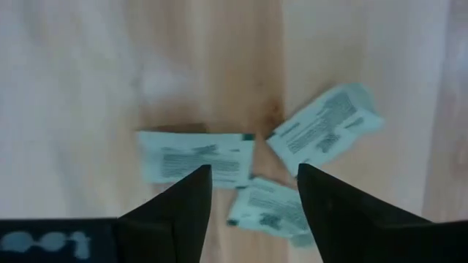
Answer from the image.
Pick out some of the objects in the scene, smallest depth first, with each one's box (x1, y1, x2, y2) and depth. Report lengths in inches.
- white paper packet: [137, 132, 254, 188], 5.0 in
- white paper packet: [267, 83, 384, 177], 5.0 in
- white paper packet: [227, 178, 312, 238], 5.4 in

